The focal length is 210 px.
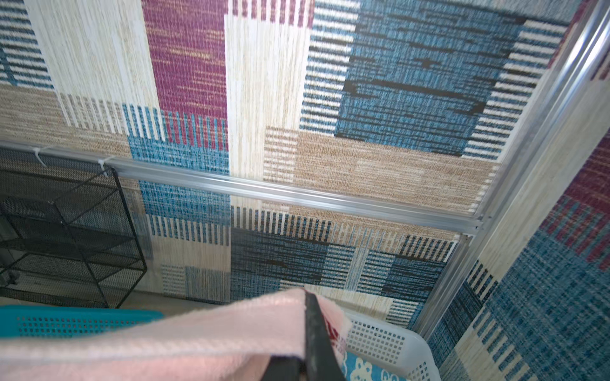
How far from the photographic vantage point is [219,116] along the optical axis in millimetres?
417

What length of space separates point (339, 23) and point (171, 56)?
0.950 feet

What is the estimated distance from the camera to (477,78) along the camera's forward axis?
364 mm

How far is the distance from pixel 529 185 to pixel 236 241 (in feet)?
2.052

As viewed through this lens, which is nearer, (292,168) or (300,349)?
(300,349)

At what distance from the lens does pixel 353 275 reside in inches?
22.94

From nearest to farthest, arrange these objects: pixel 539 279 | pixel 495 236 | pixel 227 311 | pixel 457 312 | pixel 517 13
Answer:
pixel 227 311
pixel 517 13
pixel 539 279
pixel 495 236
pixel 457 312

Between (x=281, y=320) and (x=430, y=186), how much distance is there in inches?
18.75

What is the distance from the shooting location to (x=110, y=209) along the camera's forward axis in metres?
0.537

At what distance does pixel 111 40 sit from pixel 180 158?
0.212 m

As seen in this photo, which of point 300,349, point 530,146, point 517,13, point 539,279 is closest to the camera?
point 300,349

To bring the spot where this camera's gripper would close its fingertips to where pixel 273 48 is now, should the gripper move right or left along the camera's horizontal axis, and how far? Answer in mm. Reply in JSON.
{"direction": "left", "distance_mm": 47}

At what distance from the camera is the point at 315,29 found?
1.128 feet

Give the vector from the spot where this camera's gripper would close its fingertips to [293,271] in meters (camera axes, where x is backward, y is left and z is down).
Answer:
(-0.497, 0.021, 0.166)

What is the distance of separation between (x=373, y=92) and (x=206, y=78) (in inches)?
11.84

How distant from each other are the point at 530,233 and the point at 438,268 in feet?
0.709

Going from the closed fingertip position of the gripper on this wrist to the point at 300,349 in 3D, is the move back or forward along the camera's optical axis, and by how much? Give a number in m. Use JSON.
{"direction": "back", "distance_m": 0.028}

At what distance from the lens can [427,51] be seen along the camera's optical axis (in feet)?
1.148

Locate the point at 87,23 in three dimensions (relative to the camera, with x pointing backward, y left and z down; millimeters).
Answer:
(-358, 359, -258)

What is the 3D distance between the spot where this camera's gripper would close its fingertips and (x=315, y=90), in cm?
36.2

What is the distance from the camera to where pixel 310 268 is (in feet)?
1.917

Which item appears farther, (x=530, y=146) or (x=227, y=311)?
(x=530, y=146)

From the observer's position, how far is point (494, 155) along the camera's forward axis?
1.377 ft

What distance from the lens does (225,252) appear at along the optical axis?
57.7cm

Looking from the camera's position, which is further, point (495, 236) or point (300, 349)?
point (495, 236)

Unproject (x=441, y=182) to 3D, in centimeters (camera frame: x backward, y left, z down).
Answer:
(-45.1, -29.4, -1.1)

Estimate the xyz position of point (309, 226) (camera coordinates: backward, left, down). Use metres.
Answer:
(-0.528, -0.018, 0.090)
